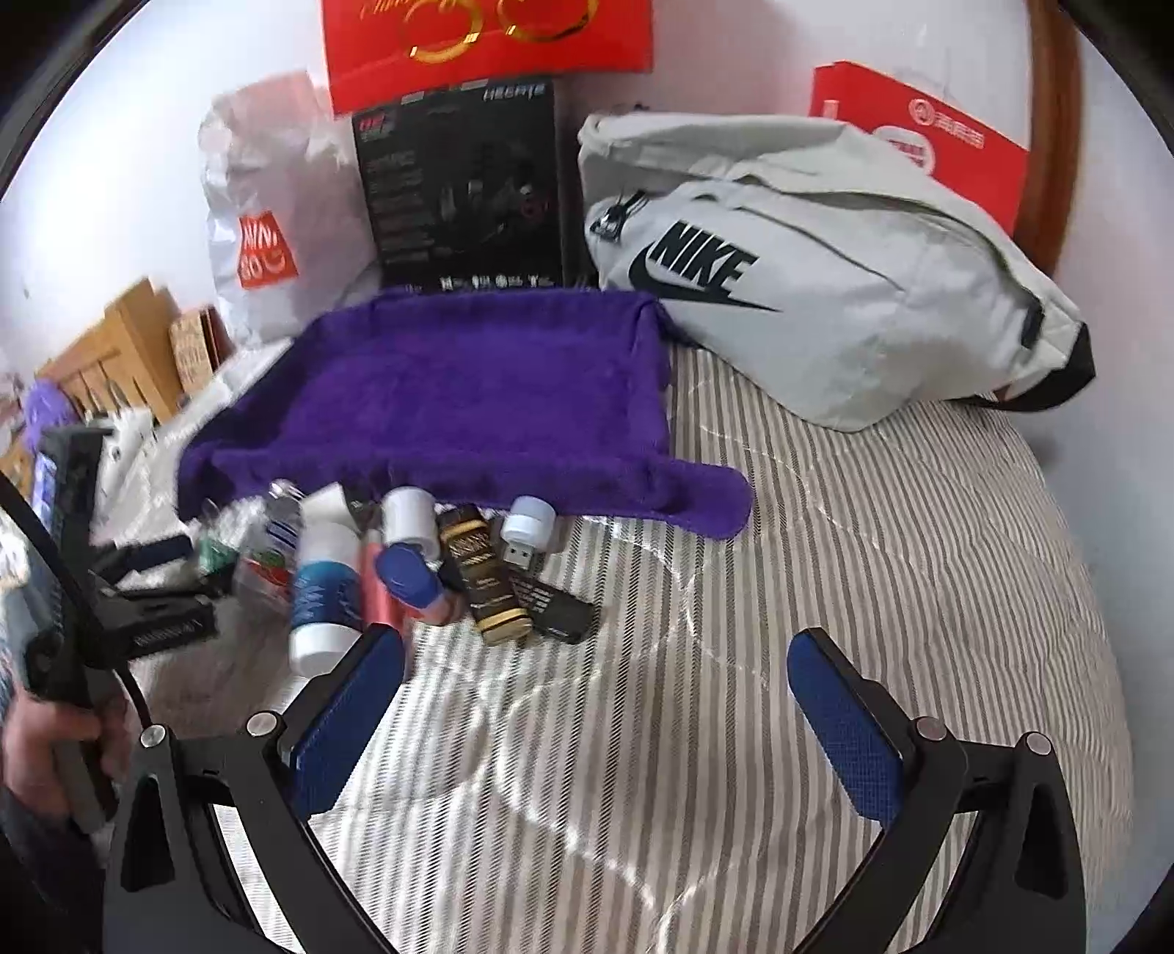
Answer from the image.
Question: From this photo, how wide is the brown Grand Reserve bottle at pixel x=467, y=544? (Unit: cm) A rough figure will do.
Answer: 2 cm

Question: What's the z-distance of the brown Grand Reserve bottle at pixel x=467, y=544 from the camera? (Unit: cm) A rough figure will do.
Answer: 21 cm

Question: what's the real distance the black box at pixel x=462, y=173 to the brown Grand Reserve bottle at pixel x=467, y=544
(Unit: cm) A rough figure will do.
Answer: 36 cm

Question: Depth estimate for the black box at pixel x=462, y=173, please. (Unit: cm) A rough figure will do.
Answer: 33 cm

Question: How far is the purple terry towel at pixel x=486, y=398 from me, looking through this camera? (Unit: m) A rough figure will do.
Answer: 0.31 m

